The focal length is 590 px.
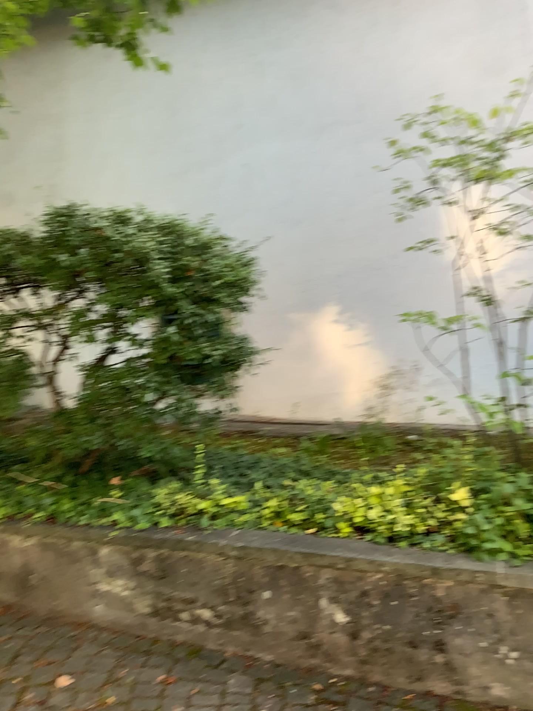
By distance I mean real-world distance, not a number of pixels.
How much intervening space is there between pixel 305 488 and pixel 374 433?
1458 mm

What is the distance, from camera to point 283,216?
12.0ft

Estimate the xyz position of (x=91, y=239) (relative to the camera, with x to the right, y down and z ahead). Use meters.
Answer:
(-0.83, -0.52, 2.82)

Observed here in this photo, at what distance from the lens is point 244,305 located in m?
2.85

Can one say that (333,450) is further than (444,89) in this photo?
Yes

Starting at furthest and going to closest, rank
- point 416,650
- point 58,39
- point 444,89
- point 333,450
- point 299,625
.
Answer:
point 58,39, point 333,450, point 444,89, point 299,625, point 416,650

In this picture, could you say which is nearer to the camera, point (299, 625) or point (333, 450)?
point (299, 625)

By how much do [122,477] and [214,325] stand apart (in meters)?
1.03

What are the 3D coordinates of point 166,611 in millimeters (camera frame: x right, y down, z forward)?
(-433, 1154, 2586)

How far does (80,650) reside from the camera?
2.33m

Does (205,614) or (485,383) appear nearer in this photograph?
(205,614)

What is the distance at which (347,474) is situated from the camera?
2.89 meters

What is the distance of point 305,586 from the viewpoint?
2.34 meters

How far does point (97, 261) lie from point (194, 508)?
4.06 ft

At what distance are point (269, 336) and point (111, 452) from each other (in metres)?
1.13

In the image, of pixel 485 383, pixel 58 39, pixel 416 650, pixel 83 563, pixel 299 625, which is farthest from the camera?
pixel 485 383

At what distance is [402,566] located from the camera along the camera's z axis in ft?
7.14

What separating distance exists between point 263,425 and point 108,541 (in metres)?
1.64

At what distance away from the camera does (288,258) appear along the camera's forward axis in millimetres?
3670

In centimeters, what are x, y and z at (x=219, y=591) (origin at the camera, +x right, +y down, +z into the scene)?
(-20, 103, 250)

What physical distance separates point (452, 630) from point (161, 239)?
195 cm

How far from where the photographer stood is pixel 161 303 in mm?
2715

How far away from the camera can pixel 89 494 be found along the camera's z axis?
9.59ft
